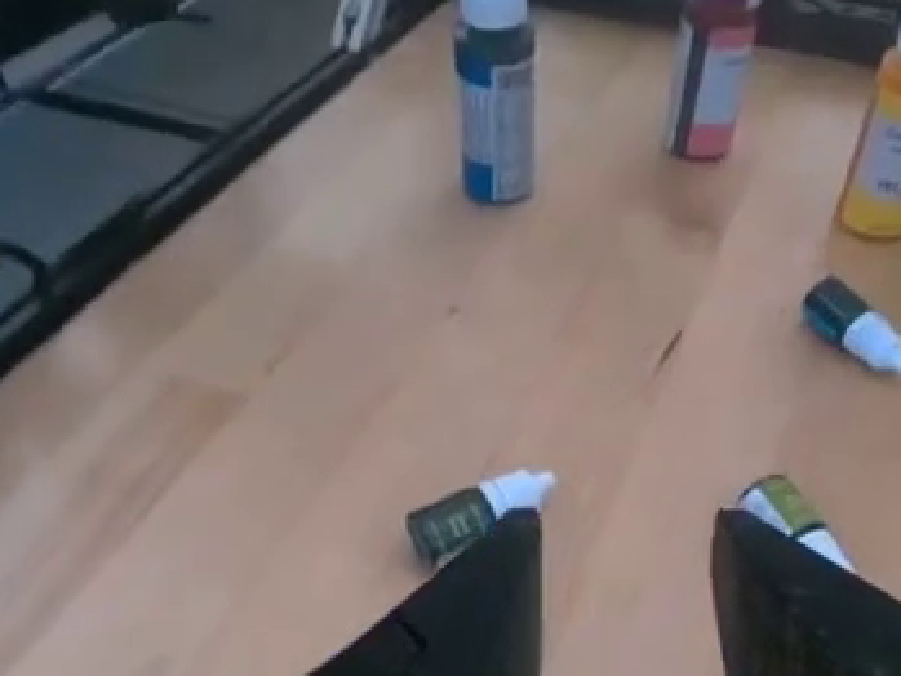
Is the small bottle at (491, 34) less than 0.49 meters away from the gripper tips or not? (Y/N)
Y.
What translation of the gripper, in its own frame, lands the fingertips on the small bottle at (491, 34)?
Left by 0.036 meters, up by 0.084 meters, forward by 0.271 meters.
